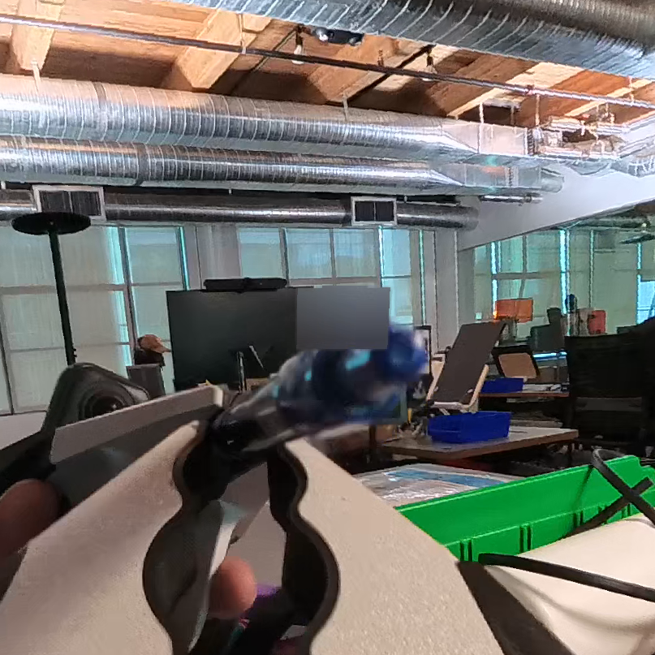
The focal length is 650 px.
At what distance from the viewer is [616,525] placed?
0.36 meters

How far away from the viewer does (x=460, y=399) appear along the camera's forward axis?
3174 millimetres

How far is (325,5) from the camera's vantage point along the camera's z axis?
3339mm

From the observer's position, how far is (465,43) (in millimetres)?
3906

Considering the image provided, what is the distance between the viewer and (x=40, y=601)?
0.251 feet
